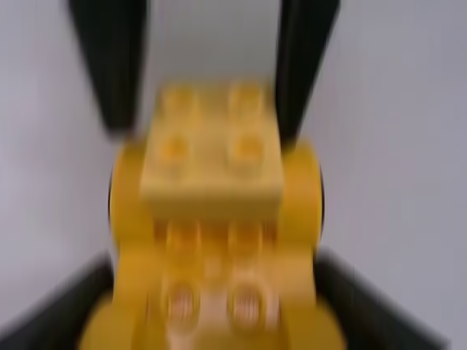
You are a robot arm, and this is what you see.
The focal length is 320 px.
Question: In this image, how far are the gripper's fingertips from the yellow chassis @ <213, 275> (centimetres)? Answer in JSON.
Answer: {"result_cm": 1.2}

